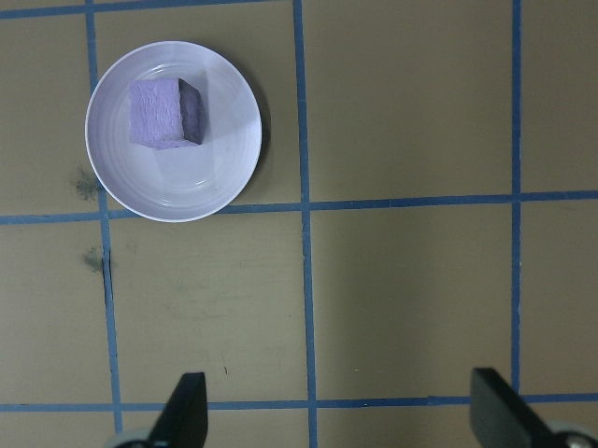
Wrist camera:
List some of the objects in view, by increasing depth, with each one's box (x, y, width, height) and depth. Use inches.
- purple block: [129, 78, 72, 71], 17.5 in
- white plate: [85, 41, 177, 181], 20.0 in

